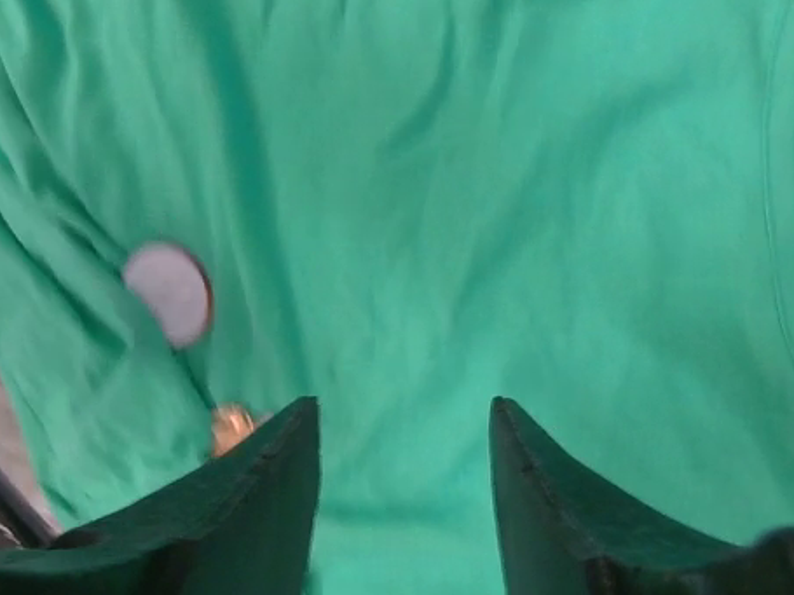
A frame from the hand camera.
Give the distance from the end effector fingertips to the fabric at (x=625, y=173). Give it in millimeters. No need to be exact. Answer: About 99 millimetres straight-line.
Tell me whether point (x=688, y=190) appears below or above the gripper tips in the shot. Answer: Point (x=688, y=190) appears above the gripper tips in the shot.
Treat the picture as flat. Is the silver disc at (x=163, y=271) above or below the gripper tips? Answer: The silver disc at (x=163, y=271) appears above the gripper tips in the picture.
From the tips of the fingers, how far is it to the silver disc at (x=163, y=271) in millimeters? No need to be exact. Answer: Something like 175 millimetres.
